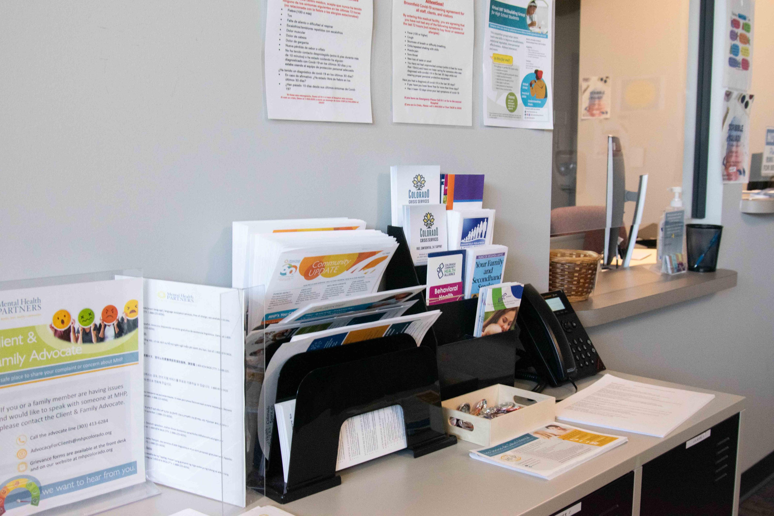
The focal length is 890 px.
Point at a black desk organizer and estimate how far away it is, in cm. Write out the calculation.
Position in the image: (381, 386)
Endpoints: (248, 479), (474, 321)
Size in the image = sqrt((474 - 248)**2 + (479 - 321)**2) = 276 px
Real size ~ 37.9 cm
Depth = focal length * real size / size in the image = 890 * 37.9 / 276 = 122.2 cm
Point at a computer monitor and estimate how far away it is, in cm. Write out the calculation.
Position in the image: (619, 202)
Endpoints: (618, 137), (624, 265)
Size in the image = sqrt((624 - 618)**2 + (265 - 137)**2) = 128 px
Real size ~ 32.8 cm
Depth = focal length * real size / size in the image = 890 * 32.8 / 128 = 228.1 cm
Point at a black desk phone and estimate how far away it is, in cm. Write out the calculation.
Position in the image: (555, 338)
Endpoints: (524, 285), (580, 377)
Size in the image = sqrt((580 - 524)**2 + (377 - 285)**2) = 108 px
Real size ~ 19.3 cm
Depth = focal length * real size / size in the image = 890 * 19.3 / 108 = 159.0 cm
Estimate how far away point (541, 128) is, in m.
1.734
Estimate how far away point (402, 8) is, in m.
1.460
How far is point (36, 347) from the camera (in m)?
1.065
